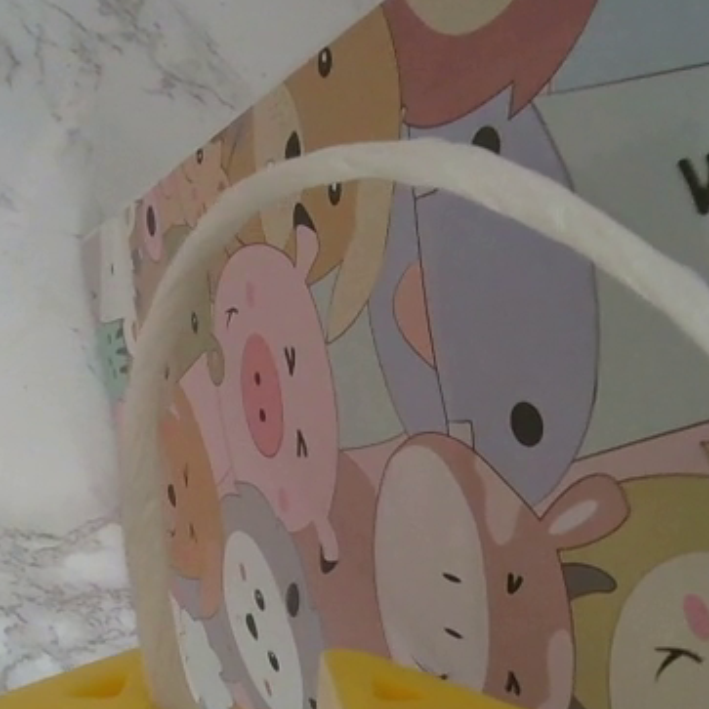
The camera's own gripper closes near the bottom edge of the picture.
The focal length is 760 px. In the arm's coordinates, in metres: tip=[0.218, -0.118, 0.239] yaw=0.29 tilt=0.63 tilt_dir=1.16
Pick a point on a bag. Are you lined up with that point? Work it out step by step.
Bag: pixel (499, 473)
Spot straight below the gripper: (11, 500)
Error right in the image ≈ 0.038 m
Error up in the image ≈ 0.026 m
Image right, in the arm's axes = (cos(yaw), sin(yaw)) = (cos(0.29), sin(0.29)) = (0.958, 0.286)
Image up, in the arm's axes = (-sin(yaw), cos(yaw)) = (-0.286, 0.958)
Move = error right × image right + error up × image up = 0.038 × (0.958, 0.286) + 0.026 × (-0.286, 0.958) = (0.029, 0.036) m
Target = tip + move = (0.218, -0.118) + (0.029, 0.036) = (0.247, -0.082) m
Distance to move = √(0.029² + 0.036²) = 0.046 m
Lined up (within 0.02 m)? 0.046 ≥ 0.02, so no
